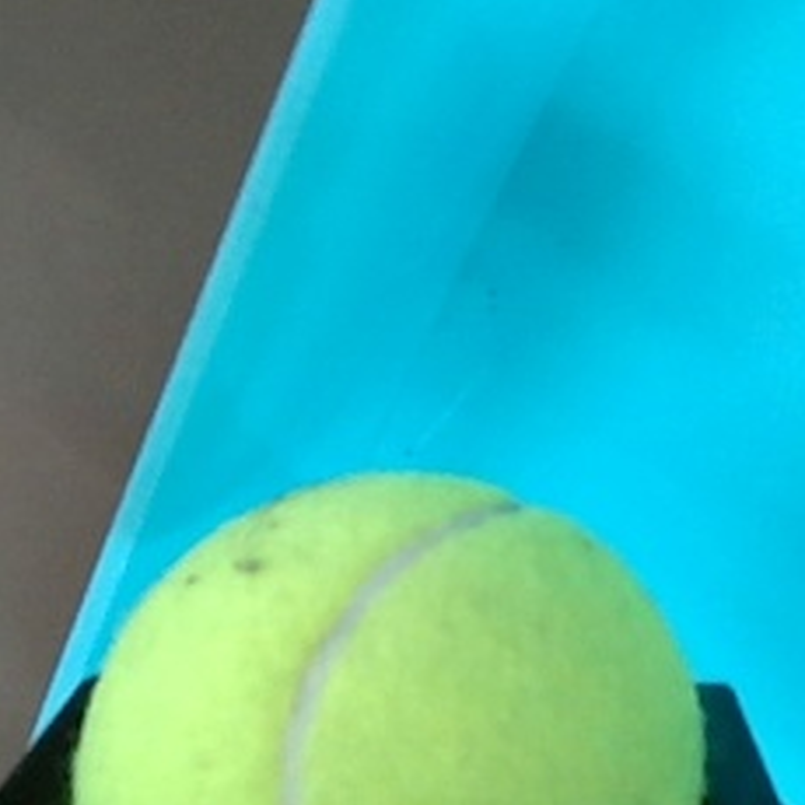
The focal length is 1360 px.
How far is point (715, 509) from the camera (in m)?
0.301
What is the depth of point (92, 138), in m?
0.319
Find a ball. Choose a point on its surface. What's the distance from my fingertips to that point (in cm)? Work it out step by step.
Where the fingertips would meet: pixel (416, 747), depth: about 16.4 cm
Ball: pixel (386, 768), depth: about 10.6 cm
Ahead = object depth - fingertip depth = 10.6 - 16.4 = -5.8 cm
Right of the fingertips: about 0.2 cm
Down from the fingertips: about -2.0 cm
Distance = sqrt(ahead^2 + right^2 + down^2) = sqrt((-5.8)^2 + 0.2^2 + (-2.0)^2) = 6.1 cm
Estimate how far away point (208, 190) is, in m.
0.314
